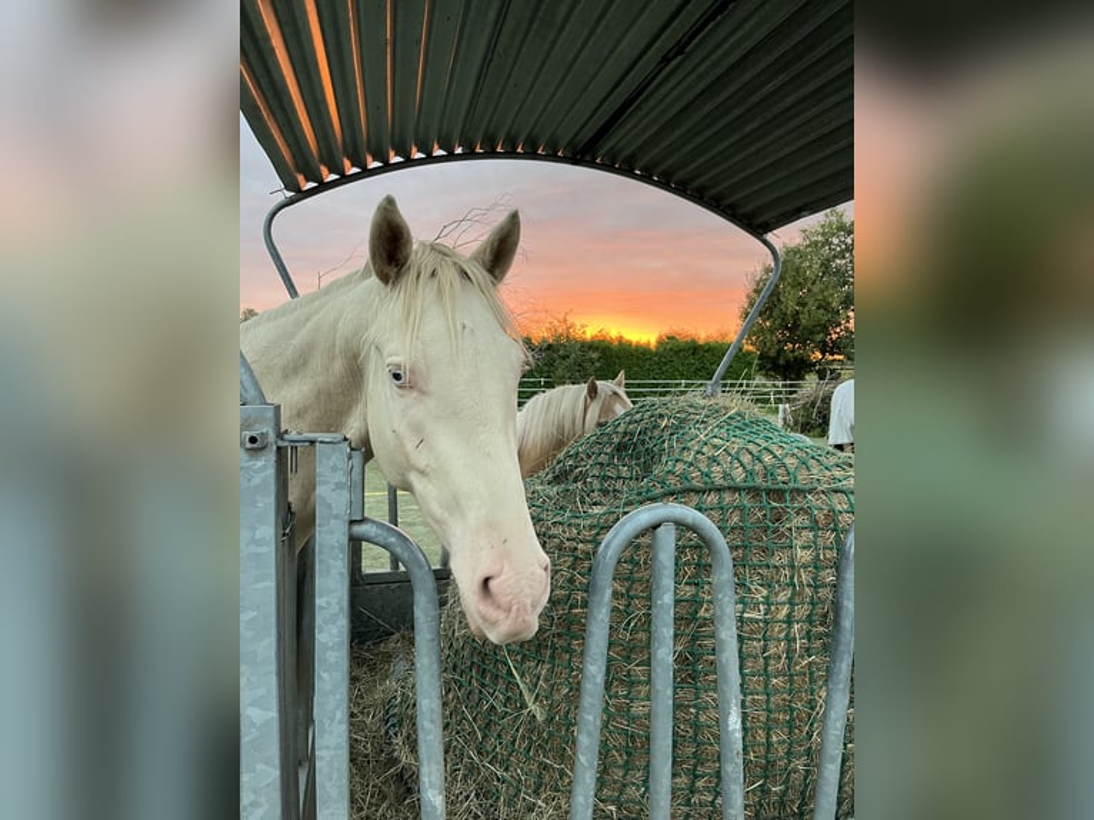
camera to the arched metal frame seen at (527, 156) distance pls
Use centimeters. 296 centimeters
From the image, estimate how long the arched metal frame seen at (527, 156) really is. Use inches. 75 inches
